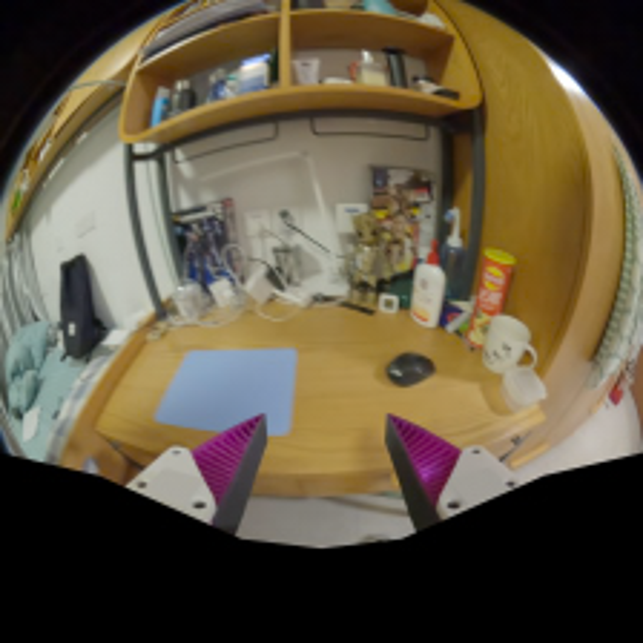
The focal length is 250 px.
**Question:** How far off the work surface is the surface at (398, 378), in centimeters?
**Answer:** 1.7 cm.

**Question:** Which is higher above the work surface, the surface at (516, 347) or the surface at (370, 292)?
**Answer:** The surface at (516, 347).

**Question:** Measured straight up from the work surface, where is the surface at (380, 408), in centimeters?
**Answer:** 0.0 cm.

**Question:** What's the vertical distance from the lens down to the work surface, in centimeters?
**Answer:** 33.9 cm.

